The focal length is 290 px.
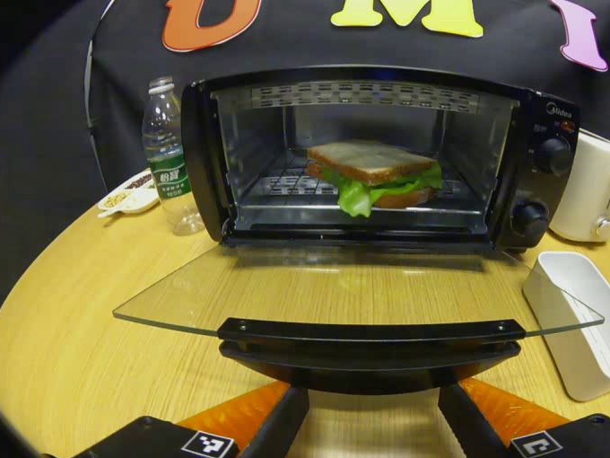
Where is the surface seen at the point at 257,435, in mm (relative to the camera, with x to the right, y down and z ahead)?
(-24, 83, 79)

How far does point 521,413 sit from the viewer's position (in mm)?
64

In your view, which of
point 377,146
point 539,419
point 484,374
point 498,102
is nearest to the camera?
point 539,419

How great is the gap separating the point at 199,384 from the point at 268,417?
0.102 meters

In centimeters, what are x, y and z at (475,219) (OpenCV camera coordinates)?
(15.5, -1.3, 23.0)

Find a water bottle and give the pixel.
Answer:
[166,157]

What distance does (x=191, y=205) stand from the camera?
330mm

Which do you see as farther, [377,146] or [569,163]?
[377,146]

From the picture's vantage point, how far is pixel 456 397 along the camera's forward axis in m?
0.092

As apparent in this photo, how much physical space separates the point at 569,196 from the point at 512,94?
0.577ft

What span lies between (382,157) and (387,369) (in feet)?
0.752

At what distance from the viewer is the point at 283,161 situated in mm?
387

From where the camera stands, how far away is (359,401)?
142 mm

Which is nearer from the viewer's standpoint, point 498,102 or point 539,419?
point 539,419

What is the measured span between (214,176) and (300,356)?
7.90 inches

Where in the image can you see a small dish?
(128, 196)

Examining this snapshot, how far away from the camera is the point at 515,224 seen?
7.69 inches

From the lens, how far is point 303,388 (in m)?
0.124

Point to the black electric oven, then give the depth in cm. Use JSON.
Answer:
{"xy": [534, 153], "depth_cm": 16.1}

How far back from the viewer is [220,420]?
0.288 feet

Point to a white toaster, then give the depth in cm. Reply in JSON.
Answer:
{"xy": [596, 189], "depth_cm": 18.7}
